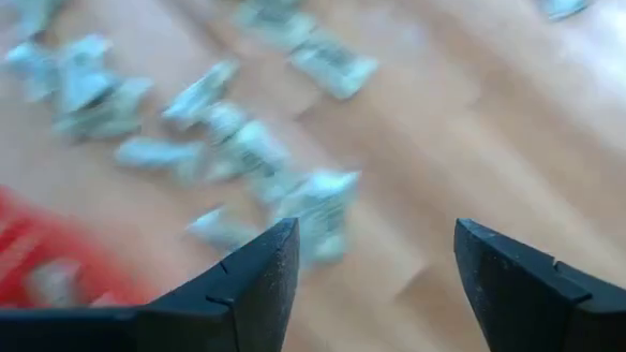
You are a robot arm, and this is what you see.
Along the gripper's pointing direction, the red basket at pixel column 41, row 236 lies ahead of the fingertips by 10.6 cm.
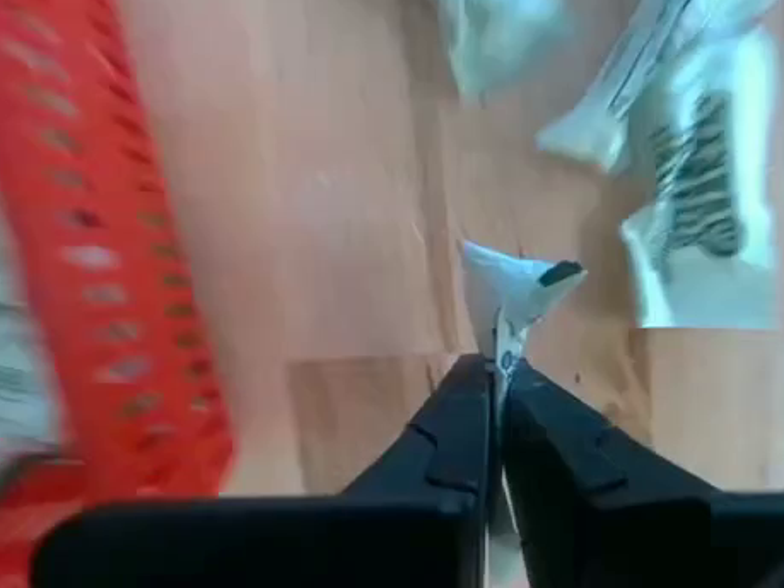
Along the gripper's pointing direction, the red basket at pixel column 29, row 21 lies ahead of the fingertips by 1.0 cm.
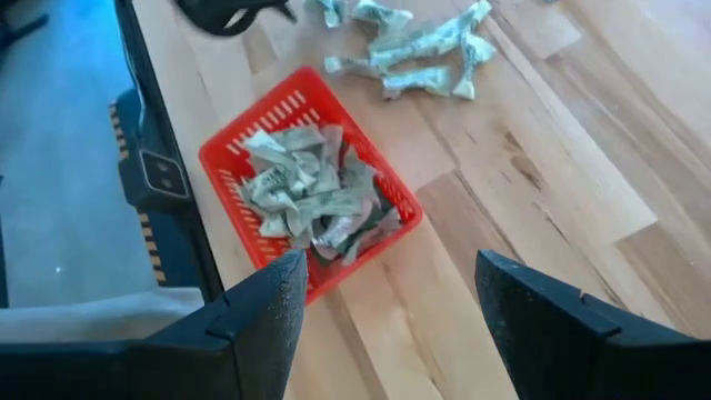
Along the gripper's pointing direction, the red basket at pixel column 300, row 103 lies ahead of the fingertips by 20.9 cm.
